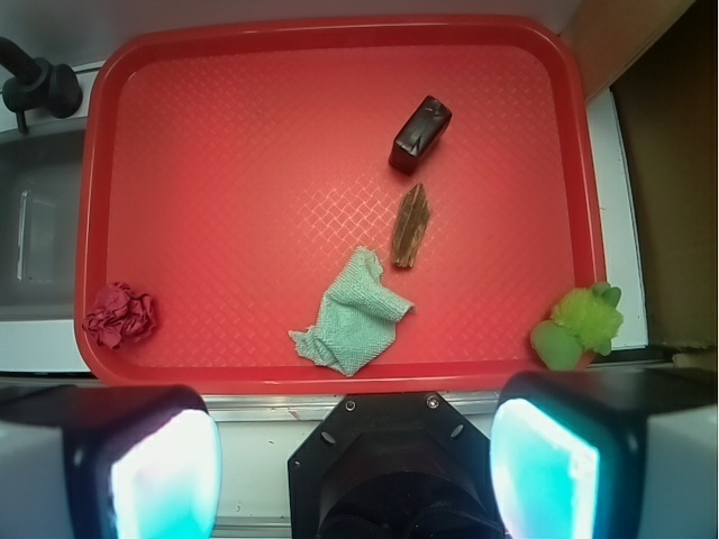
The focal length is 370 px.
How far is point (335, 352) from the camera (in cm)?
26.4
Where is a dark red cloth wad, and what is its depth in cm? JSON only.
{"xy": [118, 314], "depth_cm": 26.8}
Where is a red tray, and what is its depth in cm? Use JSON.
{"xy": [225, 66], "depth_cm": 30.9}
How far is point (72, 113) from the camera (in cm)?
31.9
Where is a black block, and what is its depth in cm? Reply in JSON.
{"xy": [420, 133], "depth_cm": 25.5}
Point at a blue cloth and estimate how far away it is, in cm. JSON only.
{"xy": [358, 312], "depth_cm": 27.0}
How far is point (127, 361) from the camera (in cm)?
28.6
